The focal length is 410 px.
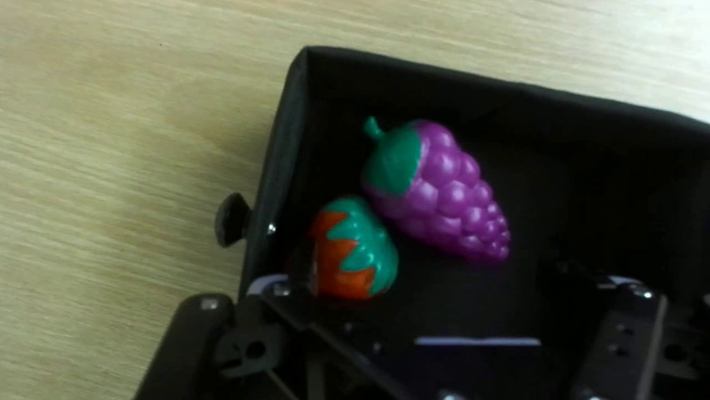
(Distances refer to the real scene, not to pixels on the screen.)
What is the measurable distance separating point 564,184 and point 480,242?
2.66 inches

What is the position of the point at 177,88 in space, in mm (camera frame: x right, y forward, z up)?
(-91, 209, 58)

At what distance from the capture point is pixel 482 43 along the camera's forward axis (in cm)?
20.9

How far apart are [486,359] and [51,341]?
0.219 meters

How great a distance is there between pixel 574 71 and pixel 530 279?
0.108 meters

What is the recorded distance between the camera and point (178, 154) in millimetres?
208

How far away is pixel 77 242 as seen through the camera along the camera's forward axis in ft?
0.680

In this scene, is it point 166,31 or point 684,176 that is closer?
point 684,176

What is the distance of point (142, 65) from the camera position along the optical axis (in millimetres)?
209

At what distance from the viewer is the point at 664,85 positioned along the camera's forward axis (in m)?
0.208

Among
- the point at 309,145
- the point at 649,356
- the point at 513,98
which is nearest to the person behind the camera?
the point at 649,356

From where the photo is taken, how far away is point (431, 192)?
15.6 centimetres

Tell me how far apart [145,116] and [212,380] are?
16.4 centimetres

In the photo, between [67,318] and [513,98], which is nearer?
[513,98]

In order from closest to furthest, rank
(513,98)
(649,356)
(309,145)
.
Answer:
(649,356), (513,98), (309,145)

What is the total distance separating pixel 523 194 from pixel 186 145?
173 mm

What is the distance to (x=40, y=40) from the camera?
0.208 meters

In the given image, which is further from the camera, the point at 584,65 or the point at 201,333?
the point at 584,65

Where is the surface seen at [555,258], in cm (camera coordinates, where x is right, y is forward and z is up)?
(7.4, 15.1, -2.1)

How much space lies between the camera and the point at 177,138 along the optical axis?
208 millimetres

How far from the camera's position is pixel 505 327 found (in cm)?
20.3

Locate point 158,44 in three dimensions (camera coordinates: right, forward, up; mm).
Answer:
(-100, 209, 80)

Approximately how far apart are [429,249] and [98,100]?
184 mm
